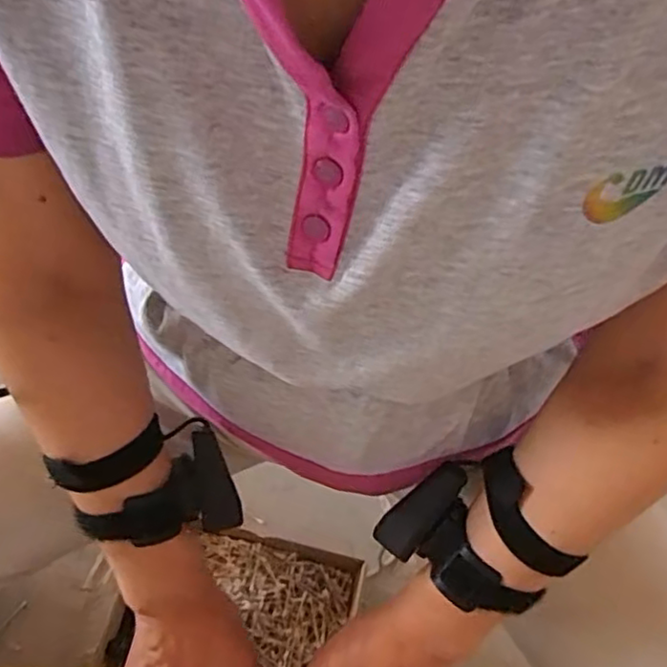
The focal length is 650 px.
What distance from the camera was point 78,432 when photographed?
35.5 centimetres

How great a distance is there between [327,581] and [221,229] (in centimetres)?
79.5

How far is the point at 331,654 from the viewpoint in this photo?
1.409ft

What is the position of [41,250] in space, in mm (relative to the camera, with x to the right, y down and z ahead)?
(-141, -39, 310)

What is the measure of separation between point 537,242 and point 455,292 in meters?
0.03

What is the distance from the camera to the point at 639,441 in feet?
1.08

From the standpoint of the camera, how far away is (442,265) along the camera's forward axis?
23.2cm

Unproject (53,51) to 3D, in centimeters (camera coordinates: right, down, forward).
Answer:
(-8.8, -8.7, 21.0)

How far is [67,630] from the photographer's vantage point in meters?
0.85

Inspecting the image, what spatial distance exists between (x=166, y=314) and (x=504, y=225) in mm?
250

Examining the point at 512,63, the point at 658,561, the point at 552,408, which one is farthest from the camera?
the point at 658,561

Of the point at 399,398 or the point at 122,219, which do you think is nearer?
the point at 122,219

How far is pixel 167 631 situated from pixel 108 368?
0.623ft

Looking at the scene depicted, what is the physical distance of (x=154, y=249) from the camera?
25.2cm

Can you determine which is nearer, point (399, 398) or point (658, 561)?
point (399, 398)

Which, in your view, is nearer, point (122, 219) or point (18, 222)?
point (122, 219)

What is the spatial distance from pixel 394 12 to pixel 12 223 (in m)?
0.20

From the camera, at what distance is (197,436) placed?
43.1 cm

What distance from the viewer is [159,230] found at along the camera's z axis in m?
0.24

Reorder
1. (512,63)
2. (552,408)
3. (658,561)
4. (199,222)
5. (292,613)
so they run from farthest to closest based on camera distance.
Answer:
(292,613), (658,561), (552,408), (199,222), (512,63)

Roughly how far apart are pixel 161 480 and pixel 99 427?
64 millimetres

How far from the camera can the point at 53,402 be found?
34.1 centimetres

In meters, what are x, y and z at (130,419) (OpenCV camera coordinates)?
(-0.123, 0.052, 0.381)
